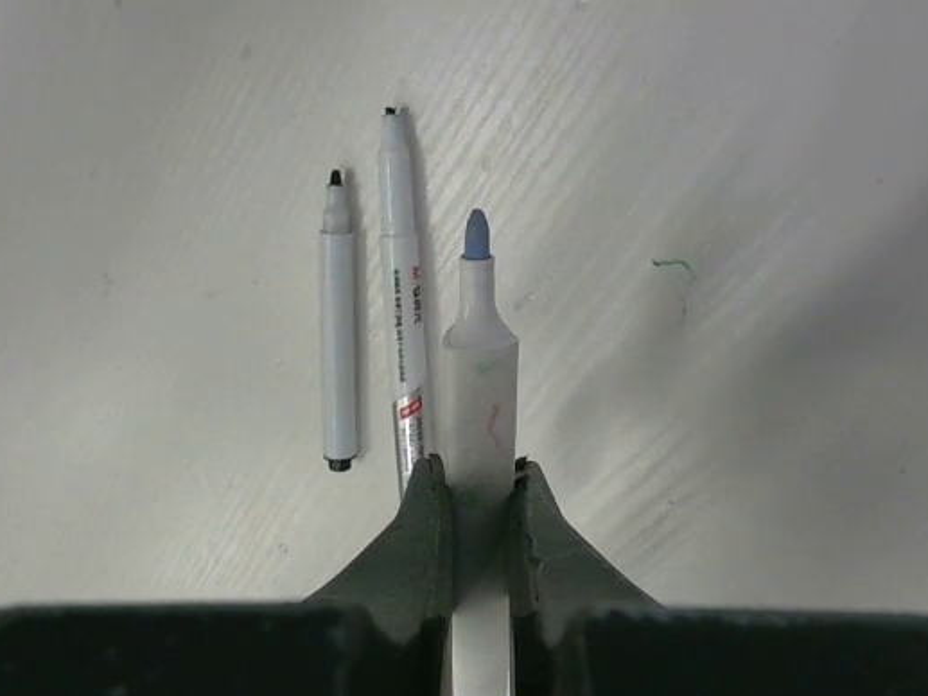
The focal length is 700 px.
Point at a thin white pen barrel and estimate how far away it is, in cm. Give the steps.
Pixel: (338, 248)
Endpoints: (336, 233), (340, 459)
Apparent size = sqrt((340 - 336)^2 + (459 - 233)^2) = 226 px
Actual size: about 6.5 cm
Depth = focal length * actual size / apparent size = 700 * 6.5 / 226 = 20.1 cm
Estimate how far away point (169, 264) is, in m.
0.215
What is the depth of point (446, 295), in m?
0.188
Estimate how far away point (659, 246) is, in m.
0.166
